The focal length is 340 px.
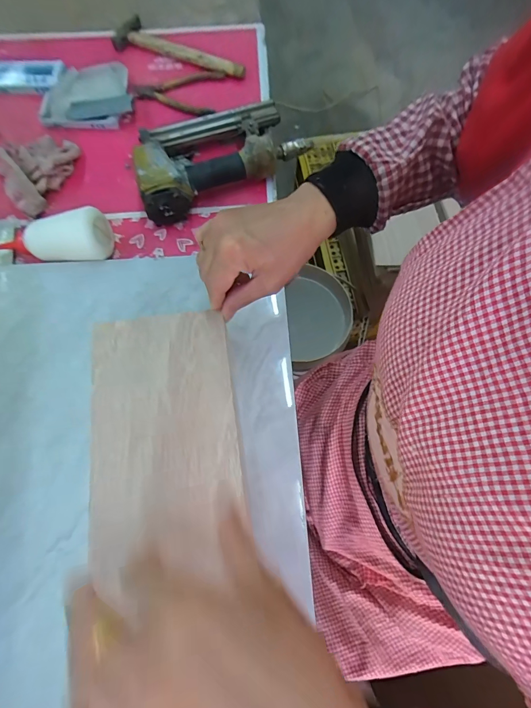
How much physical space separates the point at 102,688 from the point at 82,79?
782mm

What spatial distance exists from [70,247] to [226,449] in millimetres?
339

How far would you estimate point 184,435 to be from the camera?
292 millimetres

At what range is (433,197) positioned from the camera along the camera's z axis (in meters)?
0.325

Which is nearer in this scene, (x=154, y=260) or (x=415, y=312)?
(x=415, y=312)

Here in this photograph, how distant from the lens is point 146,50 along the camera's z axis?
1.997 feet

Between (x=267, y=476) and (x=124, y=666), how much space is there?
0.742ft

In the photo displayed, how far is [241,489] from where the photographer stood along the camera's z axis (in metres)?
0.279

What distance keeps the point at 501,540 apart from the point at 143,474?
0.246m

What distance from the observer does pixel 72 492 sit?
1.174 feet

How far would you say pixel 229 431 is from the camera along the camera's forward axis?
11.62 inches

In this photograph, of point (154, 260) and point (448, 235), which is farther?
point (154, 260)

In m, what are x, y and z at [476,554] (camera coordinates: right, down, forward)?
(0.098, 0.093, 0.156)

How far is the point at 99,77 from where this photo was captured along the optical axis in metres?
0.571

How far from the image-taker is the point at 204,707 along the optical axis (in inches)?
5.46

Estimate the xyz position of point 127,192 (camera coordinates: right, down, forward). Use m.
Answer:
(-0.211, -0.247, 0.514)

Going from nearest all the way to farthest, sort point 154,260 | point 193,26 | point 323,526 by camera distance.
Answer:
1. point 323,526
2. point 154,260
3. point 193,26

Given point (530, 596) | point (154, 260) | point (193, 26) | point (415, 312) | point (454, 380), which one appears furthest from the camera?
point (193, 26)

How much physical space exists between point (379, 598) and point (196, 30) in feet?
3.128

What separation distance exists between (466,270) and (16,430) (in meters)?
0.460

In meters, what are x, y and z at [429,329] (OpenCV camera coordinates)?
(0.094, -0.014, 0.192)

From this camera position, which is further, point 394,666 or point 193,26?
point 193,26

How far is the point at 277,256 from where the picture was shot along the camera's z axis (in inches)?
10.98
